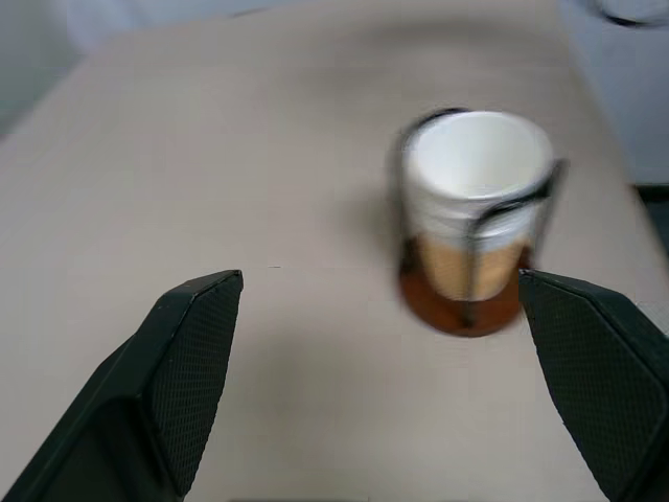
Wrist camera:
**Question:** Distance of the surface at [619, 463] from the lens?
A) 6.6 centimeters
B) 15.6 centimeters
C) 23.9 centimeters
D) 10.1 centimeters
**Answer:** A) 6.6 centimeters

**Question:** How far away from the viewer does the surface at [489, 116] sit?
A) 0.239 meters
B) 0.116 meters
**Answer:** A) 0.239 meters

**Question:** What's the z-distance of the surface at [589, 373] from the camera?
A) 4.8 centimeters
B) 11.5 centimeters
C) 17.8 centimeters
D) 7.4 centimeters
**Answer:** D) 7.4 centimeters

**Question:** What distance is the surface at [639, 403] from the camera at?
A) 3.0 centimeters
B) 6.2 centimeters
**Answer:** B) 6.2 centimeters

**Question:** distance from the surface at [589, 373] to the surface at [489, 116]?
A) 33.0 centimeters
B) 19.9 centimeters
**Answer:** B) 19.9 centimeters

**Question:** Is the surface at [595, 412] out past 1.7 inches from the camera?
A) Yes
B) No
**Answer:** A) Yes

